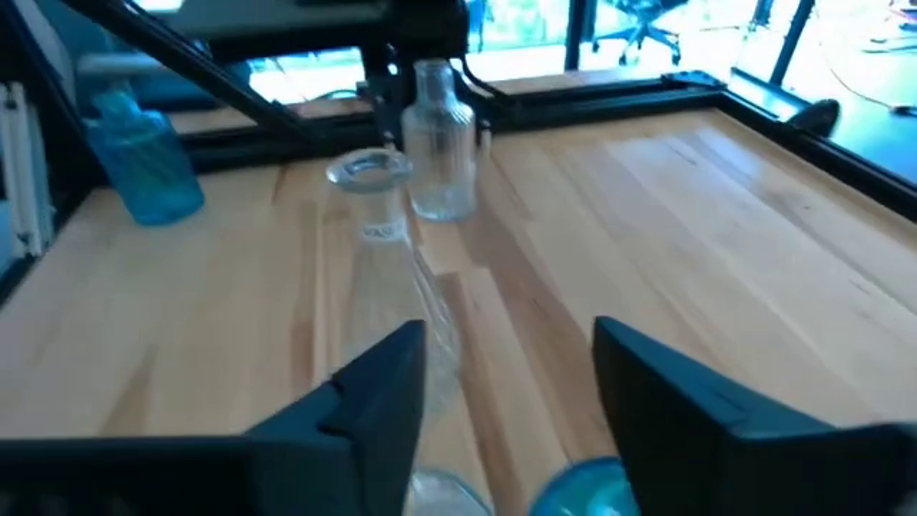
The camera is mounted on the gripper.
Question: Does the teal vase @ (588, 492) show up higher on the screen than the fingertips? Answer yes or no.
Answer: No.

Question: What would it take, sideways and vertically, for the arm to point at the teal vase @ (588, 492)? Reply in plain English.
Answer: The in-plane displacement between the gripper axis and the teal vase @ (588, 492) amounts to 28 millimetres to the right and 66 millimetres down.

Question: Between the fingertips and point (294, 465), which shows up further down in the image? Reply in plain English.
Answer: In the image, point (294, 465) appears further down.

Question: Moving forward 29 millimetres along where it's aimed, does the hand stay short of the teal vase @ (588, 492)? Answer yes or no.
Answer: No

